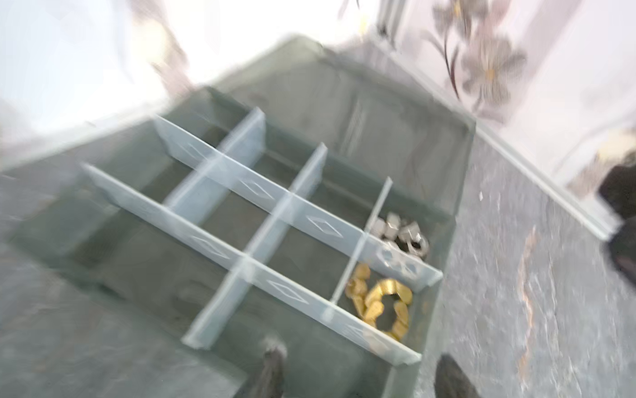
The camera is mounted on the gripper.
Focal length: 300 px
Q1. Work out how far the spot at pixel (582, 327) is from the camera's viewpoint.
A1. 286 mm

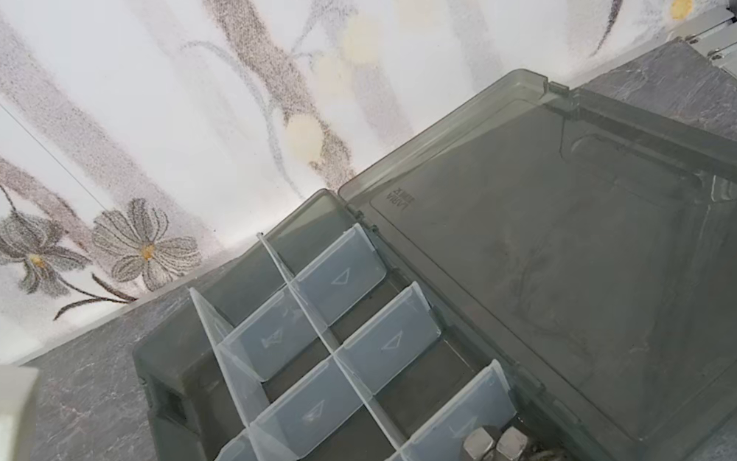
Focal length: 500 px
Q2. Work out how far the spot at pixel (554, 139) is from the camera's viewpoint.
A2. 400 mm

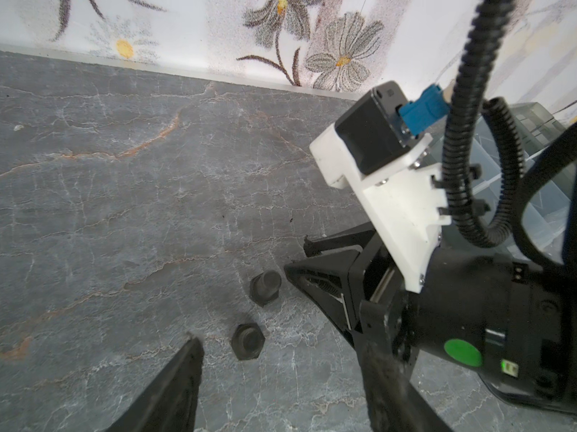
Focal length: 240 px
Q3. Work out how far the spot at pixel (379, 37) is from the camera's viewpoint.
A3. 329 mm

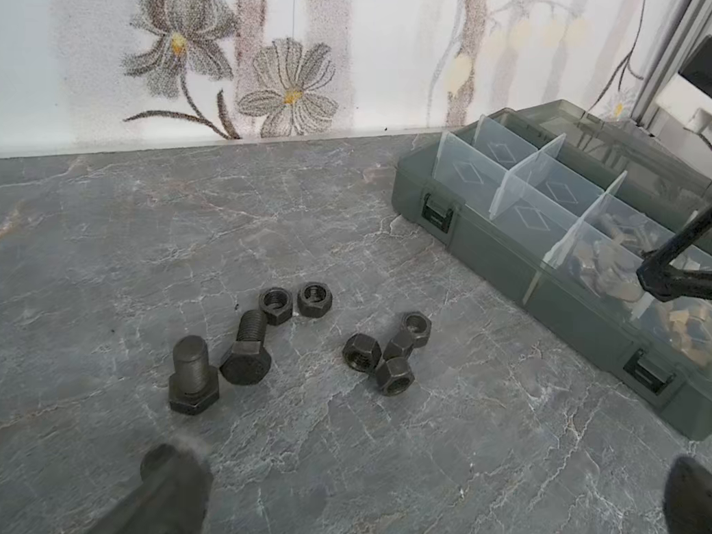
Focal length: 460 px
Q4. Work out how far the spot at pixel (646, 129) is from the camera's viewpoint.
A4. 698 mm

